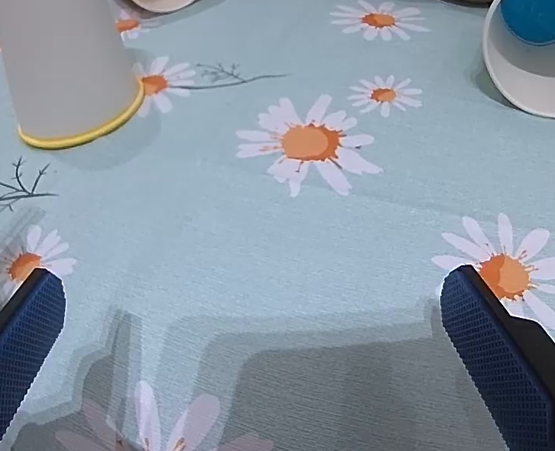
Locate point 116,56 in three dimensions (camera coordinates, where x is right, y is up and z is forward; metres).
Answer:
(-0.079, 0.081, 0.211)

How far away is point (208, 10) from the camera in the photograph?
12.34 inches

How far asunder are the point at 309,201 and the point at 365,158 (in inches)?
1.36

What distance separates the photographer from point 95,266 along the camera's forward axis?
0.167 metres

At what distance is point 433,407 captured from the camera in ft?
0.414

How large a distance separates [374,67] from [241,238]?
13.3cm

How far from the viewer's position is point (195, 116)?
0.740ft

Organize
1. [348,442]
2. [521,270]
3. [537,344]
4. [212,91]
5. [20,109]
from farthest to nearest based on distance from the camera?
[212,91] > [20,109] > [521,270] > [348,442] > [537,344]

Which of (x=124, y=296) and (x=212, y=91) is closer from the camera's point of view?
(x=124, y=296)

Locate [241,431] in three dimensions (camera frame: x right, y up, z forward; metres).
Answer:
(-0.009, -0.060, 0.127)

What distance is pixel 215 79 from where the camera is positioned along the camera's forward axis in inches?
9.70

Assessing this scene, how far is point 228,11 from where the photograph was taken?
0.309 m

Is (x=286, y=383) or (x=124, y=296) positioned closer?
(x=286, y=383)

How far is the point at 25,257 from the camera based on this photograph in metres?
0.171

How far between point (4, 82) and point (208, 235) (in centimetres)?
20.8

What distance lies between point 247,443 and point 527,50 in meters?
0.264

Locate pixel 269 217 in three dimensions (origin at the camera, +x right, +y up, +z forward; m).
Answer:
(-0.003, 0.003, 0.179)

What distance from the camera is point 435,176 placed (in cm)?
18.7

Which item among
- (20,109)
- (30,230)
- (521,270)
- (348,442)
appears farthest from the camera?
(20,109)

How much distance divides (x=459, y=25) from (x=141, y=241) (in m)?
0.241

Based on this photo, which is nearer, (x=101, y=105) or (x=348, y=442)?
(x=348, y=442)

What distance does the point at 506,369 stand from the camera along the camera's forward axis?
0.081 meters

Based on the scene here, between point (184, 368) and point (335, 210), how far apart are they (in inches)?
3.21
